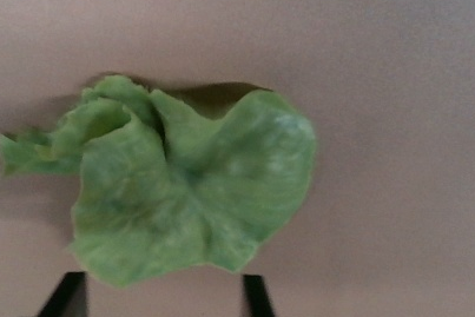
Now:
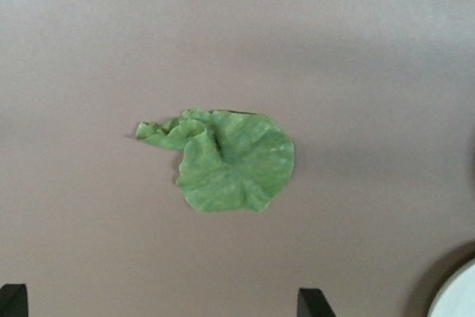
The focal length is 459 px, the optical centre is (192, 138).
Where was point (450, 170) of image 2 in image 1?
out of view
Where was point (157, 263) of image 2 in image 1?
out of view
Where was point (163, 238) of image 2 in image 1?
hidden
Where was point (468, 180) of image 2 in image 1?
out of view
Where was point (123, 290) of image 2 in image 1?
out of view
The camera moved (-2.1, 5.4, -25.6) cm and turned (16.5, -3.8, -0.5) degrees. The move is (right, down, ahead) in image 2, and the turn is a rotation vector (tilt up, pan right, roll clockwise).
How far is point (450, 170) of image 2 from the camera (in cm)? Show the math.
Match in image 1: out of view, so can't triangulate
Depth ≈ 45.4 cm
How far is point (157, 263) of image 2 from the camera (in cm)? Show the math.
Match in image 1: out of view, so can't triangulate
Depth ≈ 47.3 cm
